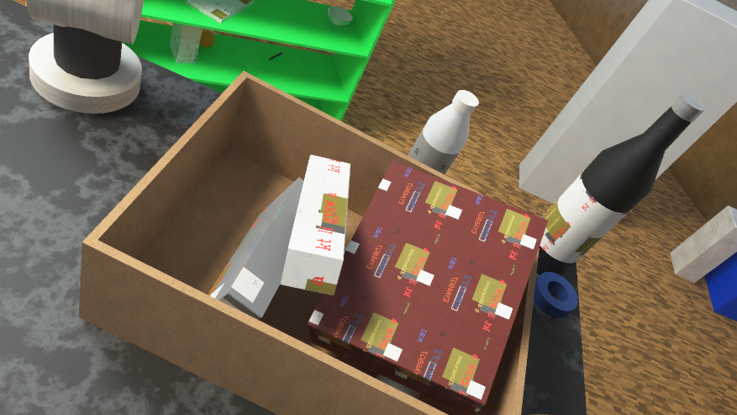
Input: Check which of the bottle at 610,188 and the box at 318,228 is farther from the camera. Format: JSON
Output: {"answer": "bottle"}
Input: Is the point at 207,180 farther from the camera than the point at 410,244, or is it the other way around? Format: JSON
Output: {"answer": "point at 207,180"}
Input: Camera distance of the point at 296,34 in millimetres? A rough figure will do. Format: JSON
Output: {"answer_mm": 1946}
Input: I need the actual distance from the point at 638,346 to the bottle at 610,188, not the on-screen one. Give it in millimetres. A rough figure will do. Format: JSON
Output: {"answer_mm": 1739}
